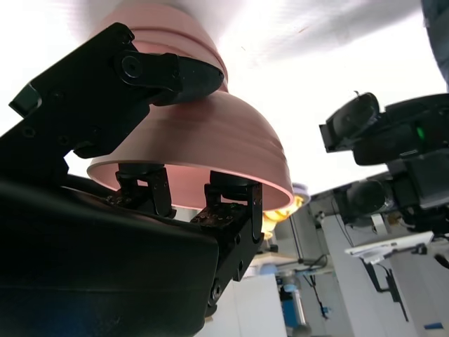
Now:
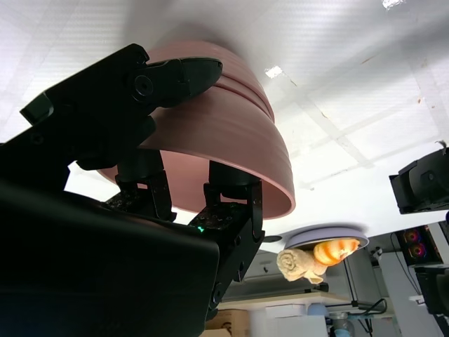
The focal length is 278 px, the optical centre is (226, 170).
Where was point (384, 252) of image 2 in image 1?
[326, 215]
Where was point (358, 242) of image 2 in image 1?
[301, 199]
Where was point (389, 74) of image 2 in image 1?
[321, 42]
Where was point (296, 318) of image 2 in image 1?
[250, 278]
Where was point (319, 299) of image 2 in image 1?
[270, 259]
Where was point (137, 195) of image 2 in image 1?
moved
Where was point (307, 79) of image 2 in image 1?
[255, 45]
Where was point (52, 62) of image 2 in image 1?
[11, 18]
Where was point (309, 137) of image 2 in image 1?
[257, 99]
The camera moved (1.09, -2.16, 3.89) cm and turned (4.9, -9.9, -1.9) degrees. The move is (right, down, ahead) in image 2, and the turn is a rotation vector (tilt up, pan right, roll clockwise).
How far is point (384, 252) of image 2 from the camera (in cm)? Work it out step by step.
Same point in image 1: (326, 215)
Lens distortion: small
Corrected for the turn = (326, 215) rotated by (-4.9, 9.9, 1.9) degrees = (385, 249)
Parallax in y = 249 − 252 = -3 px, too small to triangulate
Depth ≈ 286.0 cm
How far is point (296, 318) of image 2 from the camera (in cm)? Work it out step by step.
Same point in image 1: (250, 278)
Lens distortion: small
Corrected for the turn = (250, 278) rotated by (-4.9, 9.9, 1.9) degrees = (297, 312)
Parallax in y = 312 − 318 = -6 px, too small to triangulate
Depth ≈ 181.5 cm
